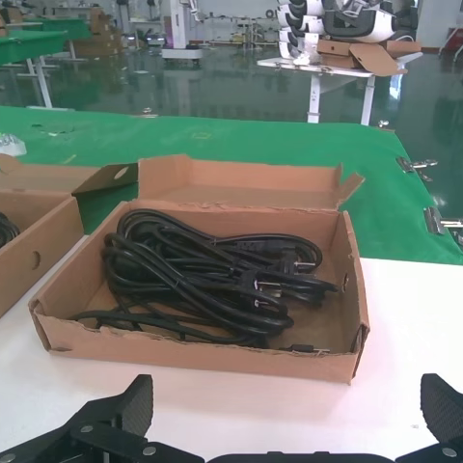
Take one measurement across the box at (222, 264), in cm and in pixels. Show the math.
Real size: about 24.1 cm
Edges: (76, 251), (361, 277)
Size in the image = sqrt((361 - 76)^2 + (277 - 251)^2) = 286 px
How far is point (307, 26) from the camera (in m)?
1.61
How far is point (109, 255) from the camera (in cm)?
35.1
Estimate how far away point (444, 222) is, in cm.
48.7
